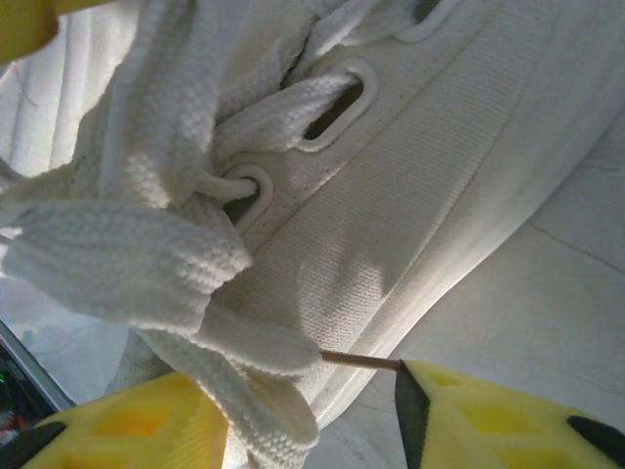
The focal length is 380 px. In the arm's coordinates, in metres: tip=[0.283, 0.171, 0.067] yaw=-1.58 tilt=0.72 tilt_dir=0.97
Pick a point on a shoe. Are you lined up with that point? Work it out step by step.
Shoe: pixel (480, 102)
Where the gripper would land if it went straight down: (339, 364)
Gap right in the image ≈ 0.034 m
Gap up in the image ≈ 0.061 m
Image right, in the arm's axes = (cos(yaw), sin(yaw)) = (cos(-1.58), sin(-1.58)) = (-0.009, -1.000)
Image up, in the arm's axes = (-sin(yaw), cos(yaw)) = (1.000, -0.009)
Move = gap right × image right + gap up × image up = 0.034 × (-0.009, -1.000) + 0.061 × (1.000, -0.009) = (0.061, -0.035) m
Goal = tip + move = (0.283, 0.171) + (0.061, -0.035) = (0.344, 0.136) m
Distance to move = √(0.061² + (-0.035)²) = 0.070 m
Lined up (within 0.02 m)? 0.070 ≥ 0.02, so no
